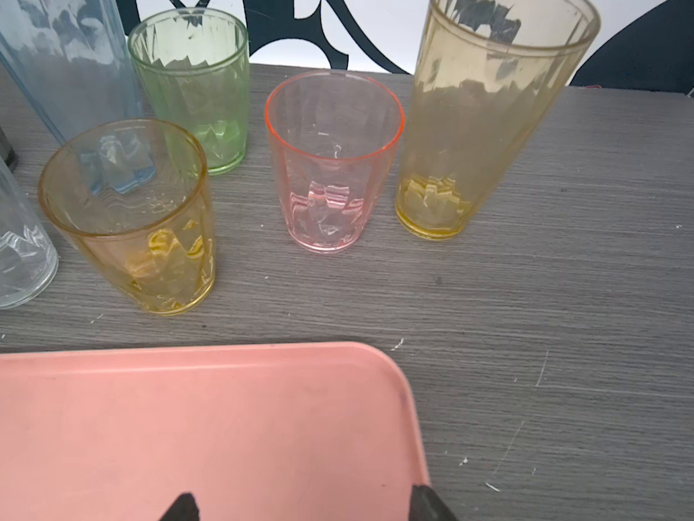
Input: Which piece, left or right, would the short amber tumbler located at (146,155) land in if the picture were sliced top to bottom at a point between the short amber tumbler located at (146,155) and the short pink tumbler located at (318,102)?
Options: left | right
Output: left
Input: Imagine a barrier running down the right edge of the frame. Which would be nearer to it sideways, the short pink tumbler located at (318,102) or the short amber tumbler located at (146,155)?
Options: the short amber tumbler | the short pink tumbler
Output: the short pink tumbler
